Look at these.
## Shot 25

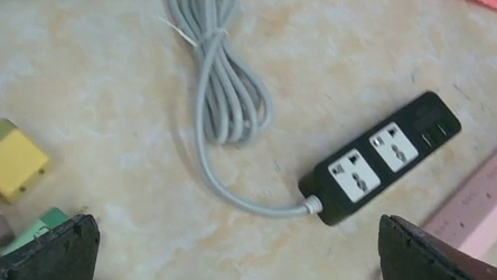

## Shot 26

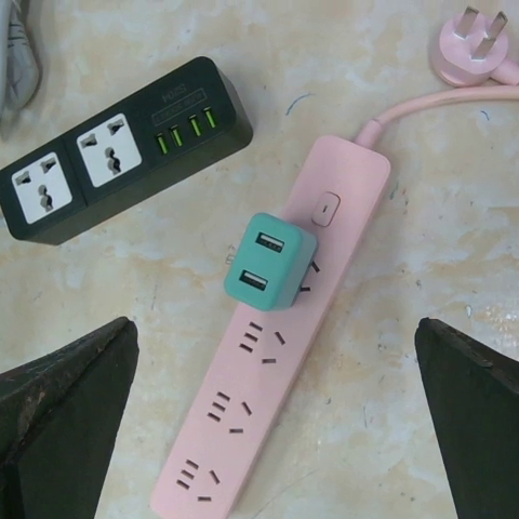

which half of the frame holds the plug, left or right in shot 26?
Right
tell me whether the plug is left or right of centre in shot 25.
Right
